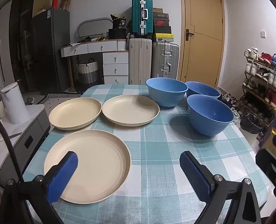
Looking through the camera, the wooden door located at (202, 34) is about 64.2in away.
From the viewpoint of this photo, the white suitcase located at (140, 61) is 58.2in away.
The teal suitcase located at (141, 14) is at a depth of 46.5in.
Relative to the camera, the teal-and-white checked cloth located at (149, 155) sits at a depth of 10.9in.
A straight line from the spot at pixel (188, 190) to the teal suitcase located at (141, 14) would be 67.2in long.
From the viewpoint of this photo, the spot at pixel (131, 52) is 55.9in away.
